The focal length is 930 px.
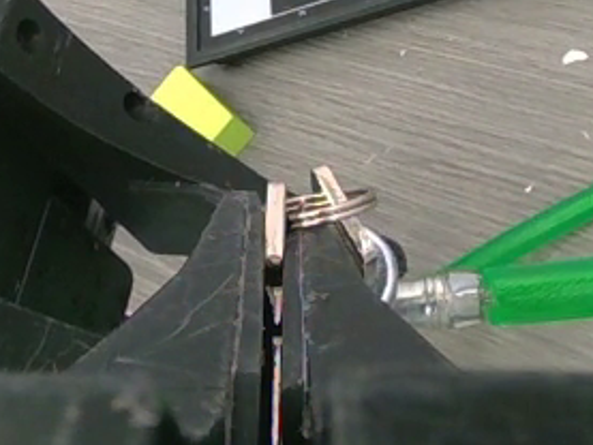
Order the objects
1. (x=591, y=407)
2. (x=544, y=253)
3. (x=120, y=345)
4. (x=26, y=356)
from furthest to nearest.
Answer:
1. (x=544, y=253)
2. (x=26, y=356)
3. (x=120, y=345)
4. (x=591, y=407)

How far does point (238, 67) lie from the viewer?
0.489 meters

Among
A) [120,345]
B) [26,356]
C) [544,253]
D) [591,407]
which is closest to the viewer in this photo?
[591,407]

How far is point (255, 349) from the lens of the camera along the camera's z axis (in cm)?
9.0

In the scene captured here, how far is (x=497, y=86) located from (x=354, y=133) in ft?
0.238

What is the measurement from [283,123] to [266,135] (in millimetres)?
12

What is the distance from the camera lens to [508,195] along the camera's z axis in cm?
40.4

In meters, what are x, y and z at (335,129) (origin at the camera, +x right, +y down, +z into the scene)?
(0.019, -0.046, 0.453)

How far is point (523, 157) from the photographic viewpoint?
1.329ft

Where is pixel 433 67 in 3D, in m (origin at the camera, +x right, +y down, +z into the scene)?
(0.065, -0.074, 0.436)

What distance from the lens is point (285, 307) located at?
0.105 m

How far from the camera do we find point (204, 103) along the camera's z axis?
0.463 meters

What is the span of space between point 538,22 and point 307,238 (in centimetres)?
32.6

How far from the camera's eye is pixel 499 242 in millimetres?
392

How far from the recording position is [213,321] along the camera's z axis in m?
0.096

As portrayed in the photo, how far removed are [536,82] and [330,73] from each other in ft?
0.343

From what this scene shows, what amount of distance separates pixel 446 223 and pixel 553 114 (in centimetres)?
6.7

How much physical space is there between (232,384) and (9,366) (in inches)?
4.71

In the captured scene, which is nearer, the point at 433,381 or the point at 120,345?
the point at 433,381

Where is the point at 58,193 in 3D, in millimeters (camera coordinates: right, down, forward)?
(-57, -7, 223)

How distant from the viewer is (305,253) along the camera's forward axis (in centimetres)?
11.9

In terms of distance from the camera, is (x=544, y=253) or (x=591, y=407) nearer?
(x=591, y=407)
